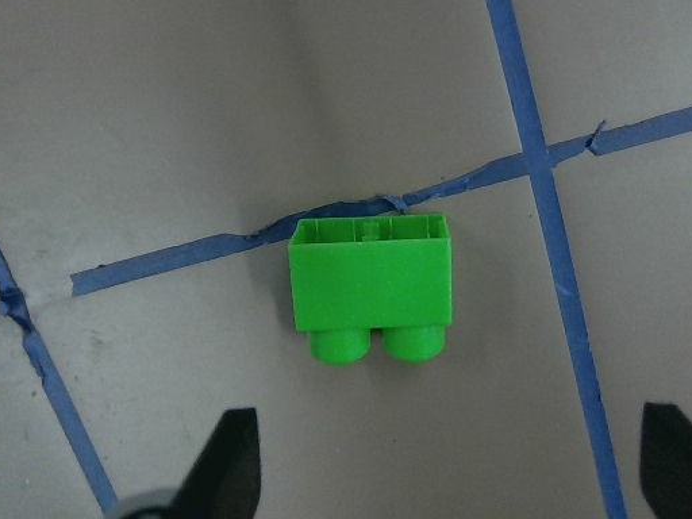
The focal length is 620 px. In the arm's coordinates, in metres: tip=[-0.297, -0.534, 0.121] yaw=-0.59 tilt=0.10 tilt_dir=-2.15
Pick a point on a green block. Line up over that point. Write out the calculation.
Green block: pixel (369, 289)
Spot straight below the gripper: (431, 301)
Offset right in the picture ≈ -0.024 m
Offset up in the picture ≈ 0.005 m
Picture right, in the arm's axes = (cos(yaw), sin(yaw)) = (cos(-0.59), sin(-0.59)) = (0.831, -0.556)
Picture up, in the arm's axes = (-sin(yaw), cos(yaw)) = (0.556, 0.831)
Move = offset right × picture right + offset up × picture up = -0.024 × (0.831, -0.556) + 0.005 × (0.556, 0.831) = (-0.017, 0.017) m
Goal = tip + move = (-0.297, -0.534) + (-0.017, 0.017) = (-0.314, -0.517) m
Length of the move = √((-0.017)² + 0.017²) = 0.024 m
Already lined up (within 0.02 m)? 0.024 ≥ 0.02, so no
